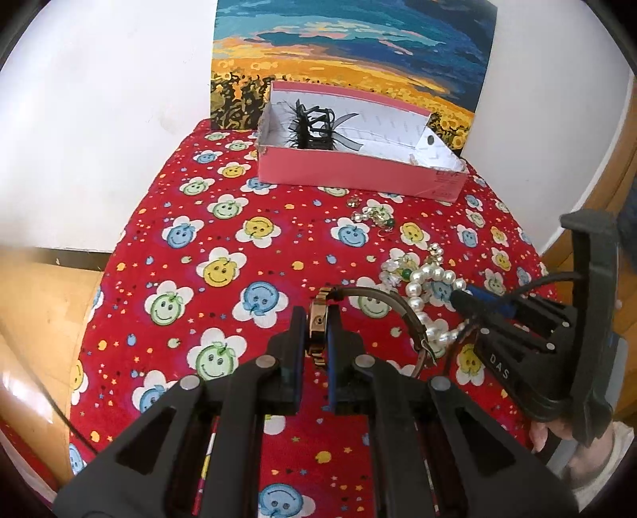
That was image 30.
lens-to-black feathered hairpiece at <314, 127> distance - 276 mm
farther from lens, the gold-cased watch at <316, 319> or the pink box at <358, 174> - The pink box
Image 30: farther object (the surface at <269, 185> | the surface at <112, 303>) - The surface at <269, 185>
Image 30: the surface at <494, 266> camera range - 237 mm
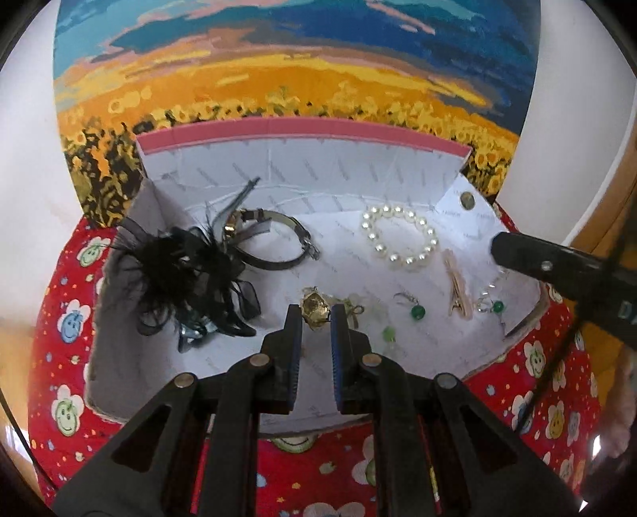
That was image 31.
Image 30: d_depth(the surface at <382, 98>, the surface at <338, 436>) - 204 mm
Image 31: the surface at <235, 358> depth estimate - 124 mm
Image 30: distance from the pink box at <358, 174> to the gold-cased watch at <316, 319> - 197 mm
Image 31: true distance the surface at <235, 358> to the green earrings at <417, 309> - 119 mm
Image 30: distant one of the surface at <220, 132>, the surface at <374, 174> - The surface at <220, 132>
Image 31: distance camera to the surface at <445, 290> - 171 mm
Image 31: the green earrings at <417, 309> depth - 151 mm
